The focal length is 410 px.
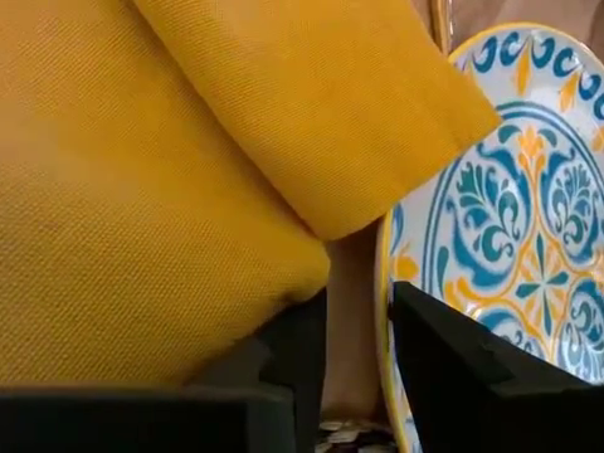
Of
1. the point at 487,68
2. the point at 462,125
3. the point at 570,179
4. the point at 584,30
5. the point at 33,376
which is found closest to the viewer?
the point at 33,376

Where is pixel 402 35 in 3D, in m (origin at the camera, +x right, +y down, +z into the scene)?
(0.030, -0.057, 0.121)

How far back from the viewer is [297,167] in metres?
0.103

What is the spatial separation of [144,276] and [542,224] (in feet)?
0.541

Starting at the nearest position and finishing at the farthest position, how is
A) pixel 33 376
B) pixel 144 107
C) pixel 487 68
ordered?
1. pixel 33 376
2. pixel 144 107
3. pixel 487 68

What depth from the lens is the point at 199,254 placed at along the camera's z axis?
88 millimetres

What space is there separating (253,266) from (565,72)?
180 millimetres

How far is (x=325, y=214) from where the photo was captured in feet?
0.350

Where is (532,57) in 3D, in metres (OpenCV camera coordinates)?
(0.100, -0.074, 0.171)

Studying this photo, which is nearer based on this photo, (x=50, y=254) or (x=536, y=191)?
(x=50, y=254)

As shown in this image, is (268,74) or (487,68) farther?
(487,68)

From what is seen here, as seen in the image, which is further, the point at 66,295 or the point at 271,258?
the point at 271,258

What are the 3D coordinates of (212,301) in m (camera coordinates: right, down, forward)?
(-0.019, 0.016, 0.088)

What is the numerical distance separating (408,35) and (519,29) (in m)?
0.075

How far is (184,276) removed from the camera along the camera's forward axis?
86mm

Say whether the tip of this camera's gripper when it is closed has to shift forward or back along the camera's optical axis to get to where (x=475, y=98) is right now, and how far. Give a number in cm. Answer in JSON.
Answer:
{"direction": "forward", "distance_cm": 2.1}

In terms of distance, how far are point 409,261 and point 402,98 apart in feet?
0.162

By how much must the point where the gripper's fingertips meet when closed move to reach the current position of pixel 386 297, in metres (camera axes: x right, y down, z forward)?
(0.007, -0.001, 0.002)

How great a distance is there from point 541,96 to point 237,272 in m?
0.167

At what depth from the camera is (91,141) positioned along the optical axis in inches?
3.44

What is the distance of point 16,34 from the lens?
8.4 centimetres

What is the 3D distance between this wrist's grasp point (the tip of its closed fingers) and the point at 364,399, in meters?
0.030

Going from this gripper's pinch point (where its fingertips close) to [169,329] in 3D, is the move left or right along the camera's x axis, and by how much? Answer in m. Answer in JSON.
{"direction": "left", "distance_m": 0.043}

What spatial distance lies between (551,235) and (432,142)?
9.6cm

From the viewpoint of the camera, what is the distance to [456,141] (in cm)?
12.4

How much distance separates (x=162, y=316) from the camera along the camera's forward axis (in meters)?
0.084

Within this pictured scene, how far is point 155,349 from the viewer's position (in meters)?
0.083
